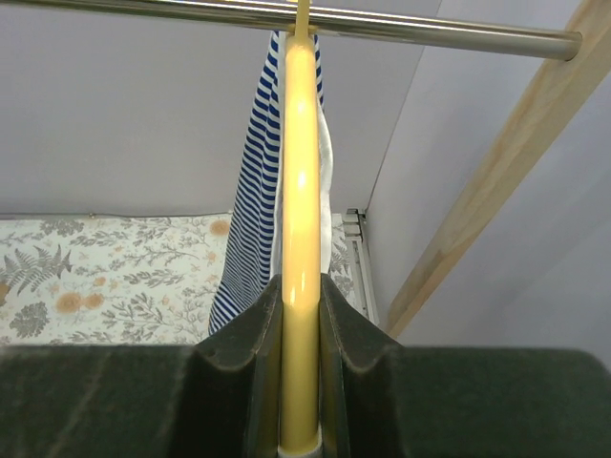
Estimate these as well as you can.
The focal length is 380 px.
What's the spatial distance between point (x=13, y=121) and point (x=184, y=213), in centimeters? Roughly 31.7 centimeters.
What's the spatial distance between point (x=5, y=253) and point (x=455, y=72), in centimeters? Roughly 79.9 centimeters.
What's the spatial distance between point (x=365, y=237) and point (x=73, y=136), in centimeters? Roughly 56.1 centimeters.
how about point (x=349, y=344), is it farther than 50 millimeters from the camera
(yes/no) Yes.
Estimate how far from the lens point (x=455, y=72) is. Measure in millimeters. Point (x=455, y=72) sits about 435 millimeters away.
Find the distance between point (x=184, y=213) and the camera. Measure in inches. 30.8 inches or so.
